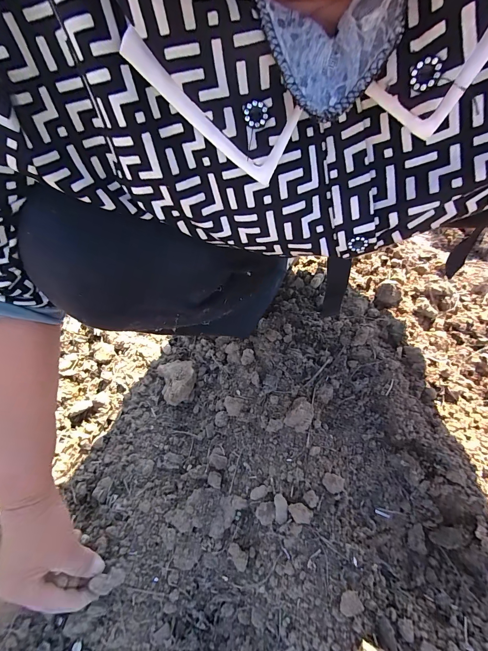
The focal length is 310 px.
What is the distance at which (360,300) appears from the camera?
21.33 inches

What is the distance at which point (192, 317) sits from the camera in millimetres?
271

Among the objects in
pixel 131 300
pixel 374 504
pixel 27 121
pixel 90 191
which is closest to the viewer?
pixel 27 121

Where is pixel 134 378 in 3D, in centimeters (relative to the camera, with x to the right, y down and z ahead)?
(-19.0, 9.2, 53.1)

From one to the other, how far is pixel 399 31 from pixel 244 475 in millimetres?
436

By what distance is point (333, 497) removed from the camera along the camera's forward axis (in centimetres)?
36.5

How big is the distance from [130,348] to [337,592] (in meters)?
0.455

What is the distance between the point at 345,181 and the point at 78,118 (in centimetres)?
15.2

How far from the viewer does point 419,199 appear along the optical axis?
0.539 feet

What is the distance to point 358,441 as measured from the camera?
429mm

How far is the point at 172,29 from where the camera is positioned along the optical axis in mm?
127

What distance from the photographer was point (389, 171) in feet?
0.565

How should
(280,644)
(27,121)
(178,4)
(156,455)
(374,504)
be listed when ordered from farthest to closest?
(156,455) > (374,504) > (280,644) > (27,121) > (178,4)

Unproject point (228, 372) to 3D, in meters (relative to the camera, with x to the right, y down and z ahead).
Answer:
(-0.027, 0.079, 0.516)

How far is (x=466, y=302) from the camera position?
53.7 cm

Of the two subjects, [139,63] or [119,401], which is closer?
[139,63]

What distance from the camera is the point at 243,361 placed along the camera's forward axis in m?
0.511

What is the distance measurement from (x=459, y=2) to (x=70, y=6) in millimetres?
153

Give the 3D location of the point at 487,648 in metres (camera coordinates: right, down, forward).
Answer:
(0.224, 0.297, 0.281)

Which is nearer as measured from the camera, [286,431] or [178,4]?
[178,4]

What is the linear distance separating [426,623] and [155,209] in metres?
0.449

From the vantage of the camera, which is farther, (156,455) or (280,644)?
(156,455)

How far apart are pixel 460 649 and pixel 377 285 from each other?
18.84 inches
